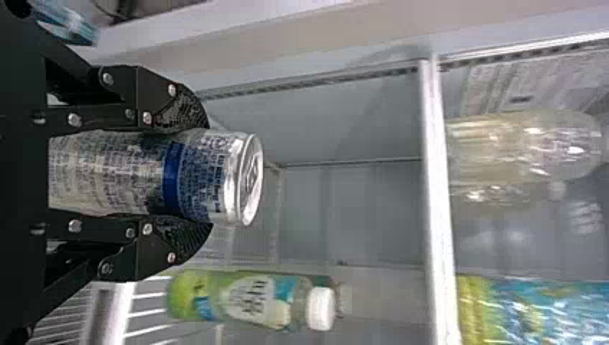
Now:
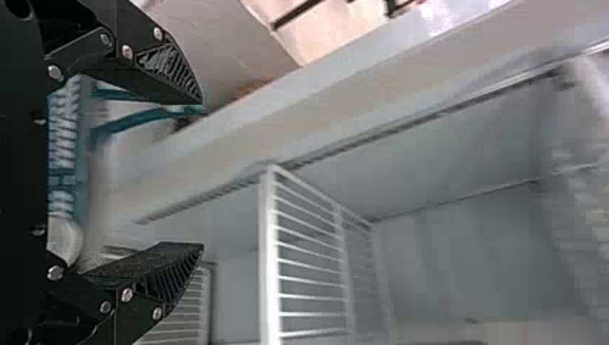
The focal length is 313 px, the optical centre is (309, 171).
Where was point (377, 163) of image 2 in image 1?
[278, 113]
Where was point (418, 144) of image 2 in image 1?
[314, 104]
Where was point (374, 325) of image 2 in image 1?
[261, 255]
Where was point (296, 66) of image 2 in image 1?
out of view
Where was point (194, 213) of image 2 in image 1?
hidden
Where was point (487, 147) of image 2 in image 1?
[377, 120]
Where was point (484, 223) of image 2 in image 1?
[375, 186]
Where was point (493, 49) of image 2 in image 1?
[369, 34]
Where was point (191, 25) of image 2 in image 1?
out of view
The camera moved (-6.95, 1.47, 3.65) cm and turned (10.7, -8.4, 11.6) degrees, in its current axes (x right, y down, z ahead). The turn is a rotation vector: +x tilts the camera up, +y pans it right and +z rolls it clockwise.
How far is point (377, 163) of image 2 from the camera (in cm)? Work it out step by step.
Same point in image 1: (278, 113)
Lens distortion: small
Without the rotation = (278, 113) rotated by (-10.7, 8.4, -11.6) degrees = (319, 175)
Disparity in x = 319 - 377 = -58 px
Pixels from centre = 319 - 309 = 10 px
Depth = (focal length * move right - pixels from centre * move ahead) / disparity = (313 * (-6.95) - 10 * 3.65) / (-58) = (-2175.35 - 36.5) / (-58) = -2211.85 / (-58) = 38.1 cm
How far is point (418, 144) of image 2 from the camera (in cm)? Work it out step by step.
Same point in image 1: (314, 104)
Lens distortion: small
Without the rotation = (314, 104) rotated by (-10.7, 8.4, -11.6) degrees = (352, 159)
Disparity in x = 352 - 418 = -66 px
Pixels from centre = 352 - 309 = 43 px
Depth = (focal length * move right - pixels from centre * move ahead) / disparity = (313 * (-6.95) - 43 * 3.65) / (-66) = (-2175.35 - 156.95) / (-66) = -2332.3 / (-66) = 35.3 cm
